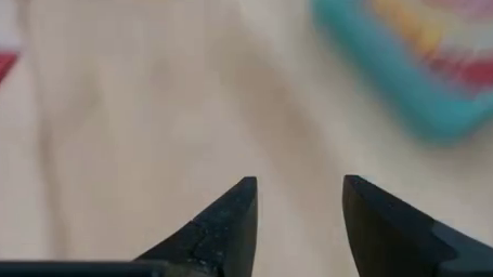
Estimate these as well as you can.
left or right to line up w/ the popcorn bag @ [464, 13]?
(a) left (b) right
b
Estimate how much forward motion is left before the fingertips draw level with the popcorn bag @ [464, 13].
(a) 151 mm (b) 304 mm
a
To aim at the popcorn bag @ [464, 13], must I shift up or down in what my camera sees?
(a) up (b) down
a
